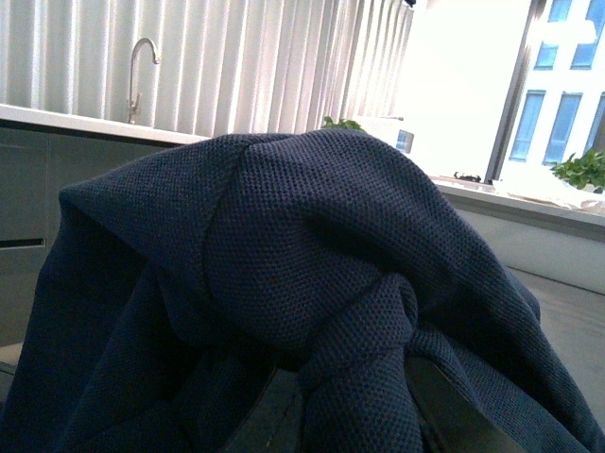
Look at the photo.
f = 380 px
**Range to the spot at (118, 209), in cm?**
about 7.9 cm

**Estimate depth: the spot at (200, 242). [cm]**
about 6.8 cm

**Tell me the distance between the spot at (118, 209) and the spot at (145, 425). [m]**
about 0.061 m

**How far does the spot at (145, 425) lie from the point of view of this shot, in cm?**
about 10.0 cm

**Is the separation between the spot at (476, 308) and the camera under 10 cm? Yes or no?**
yes

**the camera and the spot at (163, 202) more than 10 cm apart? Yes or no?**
no

